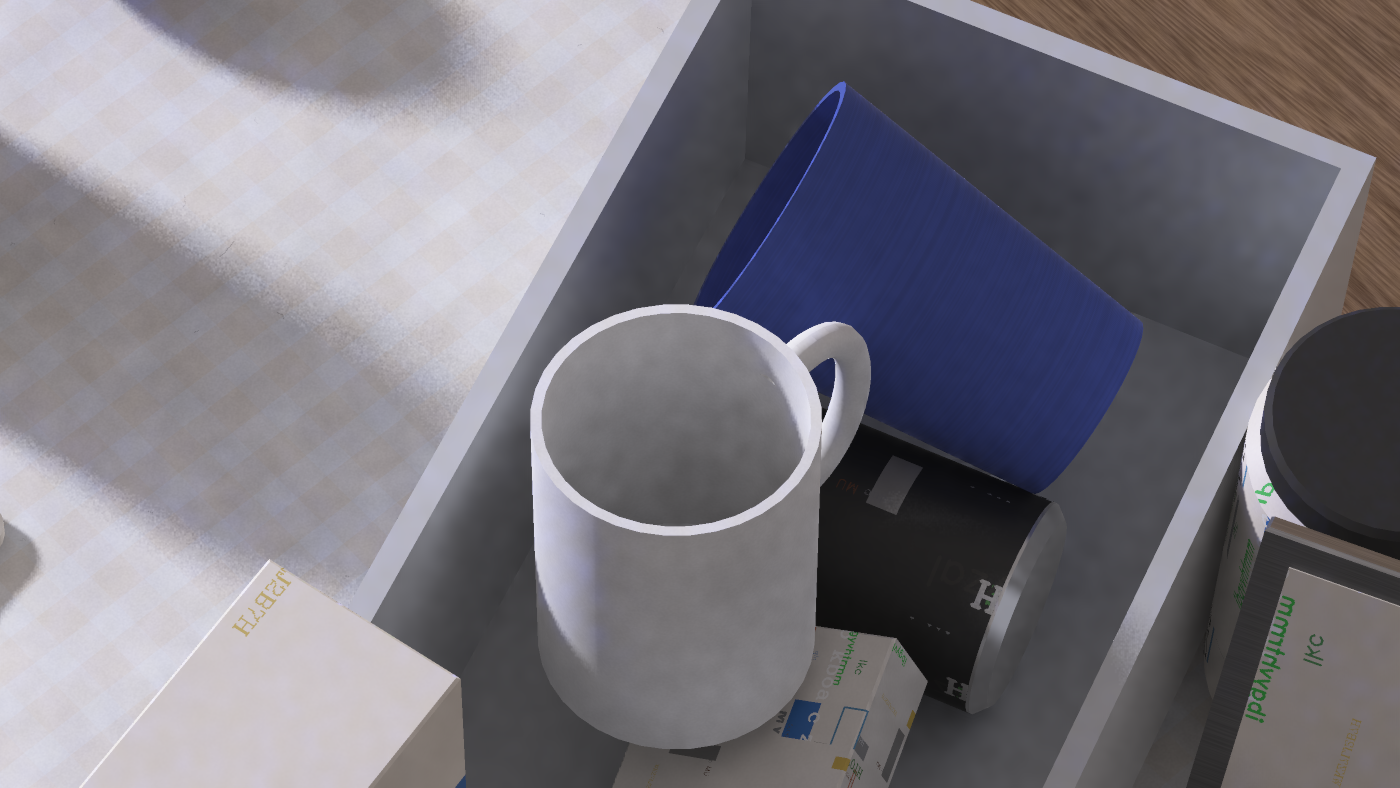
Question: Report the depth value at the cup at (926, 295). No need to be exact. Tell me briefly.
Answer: 5 ft from the camera.

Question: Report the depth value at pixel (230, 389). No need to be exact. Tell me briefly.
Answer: 5 ft from the camera.

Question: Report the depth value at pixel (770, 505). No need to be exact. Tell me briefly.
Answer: 5 ft from the camera.

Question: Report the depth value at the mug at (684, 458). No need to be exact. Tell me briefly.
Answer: 5 ft from the camera.

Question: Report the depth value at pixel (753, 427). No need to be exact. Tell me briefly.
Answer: 5 ft from the camera.

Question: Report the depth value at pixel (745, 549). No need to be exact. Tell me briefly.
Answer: 5 ft from the camera.

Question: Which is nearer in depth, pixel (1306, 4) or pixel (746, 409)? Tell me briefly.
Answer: Going with pixel (746, 409).

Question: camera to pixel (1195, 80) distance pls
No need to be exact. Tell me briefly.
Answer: Looks like 9 ft.

